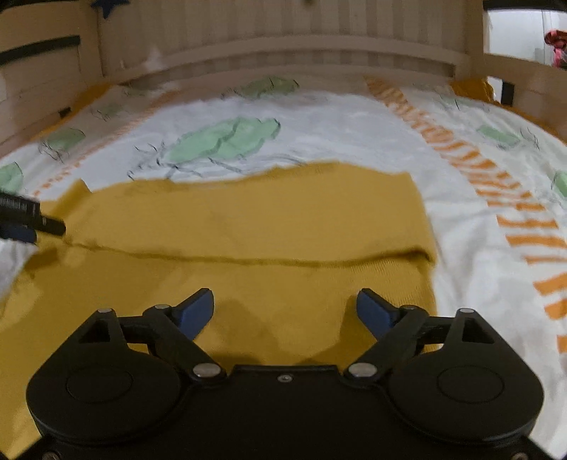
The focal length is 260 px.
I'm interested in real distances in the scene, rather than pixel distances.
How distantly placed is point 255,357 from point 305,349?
2.6cm

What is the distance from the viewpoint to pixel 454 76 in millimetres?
855

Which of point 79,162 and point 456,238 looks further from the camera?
point 79,162

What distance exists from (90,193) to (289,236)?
0.339 metres

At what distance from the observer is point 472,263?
16.1 centimetres

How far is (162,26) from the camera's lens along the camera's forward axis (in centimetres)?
86.1

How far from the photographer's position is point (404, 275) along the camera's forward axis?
15.8 centimetres

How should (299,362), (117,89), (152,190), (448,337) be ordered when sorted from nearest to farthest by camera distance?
(448,337)
(299,362)
(152,190)
(117,89)

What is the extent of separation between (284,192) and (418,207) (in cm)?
12.7

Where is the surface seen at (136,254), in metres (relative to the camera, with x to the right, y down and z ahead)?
(-0.133, 0.020, 0.205)

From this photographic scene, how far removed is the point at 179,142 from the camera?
0.494 meters

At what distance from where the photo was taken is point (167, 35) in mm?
894

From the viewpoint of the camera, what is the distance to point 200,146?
17.48 inches

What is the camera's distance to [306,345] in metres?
0.127

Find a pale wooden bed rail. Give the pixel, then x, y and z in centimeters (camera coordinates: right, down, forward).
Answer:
(284, 53), at (-1.2, -77.3, 95.4)

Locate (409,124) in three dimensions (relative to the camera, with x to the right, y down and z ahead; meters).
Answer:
(0.250, -0.219, 0.463)

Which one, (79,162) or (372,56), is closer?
(79,162)

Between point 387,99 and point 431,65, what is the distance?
0.548 metres
